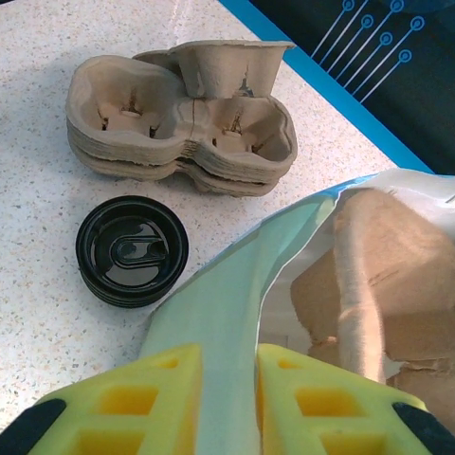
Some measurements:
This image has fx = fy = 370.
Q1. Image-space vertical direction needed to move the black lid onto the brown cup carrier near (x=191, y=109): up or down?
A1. up

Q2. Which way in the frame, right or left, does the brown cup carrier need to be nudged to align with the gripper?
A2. right

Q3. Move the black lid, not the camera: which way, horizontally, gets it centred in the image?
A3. right

